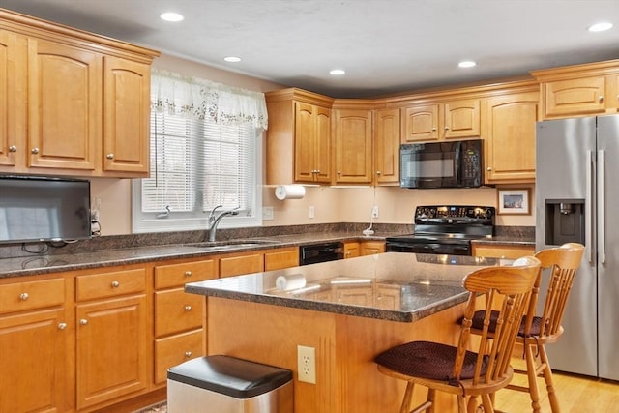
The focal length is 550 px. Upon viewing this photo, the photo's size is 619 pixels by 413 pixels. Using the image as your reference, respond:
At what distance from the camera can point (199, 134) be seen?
4.55 meters

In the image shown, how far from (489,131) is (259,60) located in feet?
6.77

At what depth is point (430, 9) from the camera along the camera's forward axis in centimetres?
328

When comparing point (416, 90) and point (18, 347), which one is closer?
point (18, 347)

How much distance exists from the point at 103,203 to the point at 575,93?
11.5 ft

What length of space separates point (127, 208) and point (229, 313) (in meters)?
2.11

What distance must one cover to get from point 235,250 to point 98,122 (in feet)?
4.10

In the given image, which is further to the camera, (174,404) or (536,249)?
(536,249)

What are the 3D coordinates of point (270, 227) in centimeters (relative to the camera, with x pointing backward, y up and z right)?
(-516, -20, -37)

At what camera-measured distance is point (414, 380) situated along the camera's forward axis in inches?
71.9

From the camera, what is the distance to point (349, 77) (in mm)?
5055

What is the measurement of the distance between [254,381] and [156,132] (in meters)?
2.83

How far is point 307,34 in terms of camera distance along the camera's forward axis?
374 cm

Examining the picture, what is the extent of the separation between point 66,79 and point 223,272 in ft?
5.15

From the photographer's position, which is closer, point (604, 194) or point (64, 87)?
point (64, 87)

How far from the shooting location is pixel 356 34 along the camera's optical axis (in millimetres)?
3752

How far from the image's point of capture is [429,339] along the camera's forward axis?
8.05ft

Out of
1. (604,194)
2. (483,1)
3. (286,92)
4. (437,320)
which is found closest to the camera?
(437,320)

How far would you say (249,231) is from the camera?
4895 millimetres

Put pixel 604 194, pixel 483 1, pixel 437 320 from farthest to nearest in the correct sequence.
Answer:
pixel 604 194
pixel 483 1
pixel 437 320

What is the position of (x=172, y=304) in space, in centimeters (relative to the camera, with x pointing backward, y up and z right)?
(-347, -62, -87)

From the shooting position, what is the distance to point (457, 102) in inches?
195

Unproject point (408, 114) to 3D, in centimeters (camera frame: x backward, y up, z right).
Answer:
(-524, 88, 95)
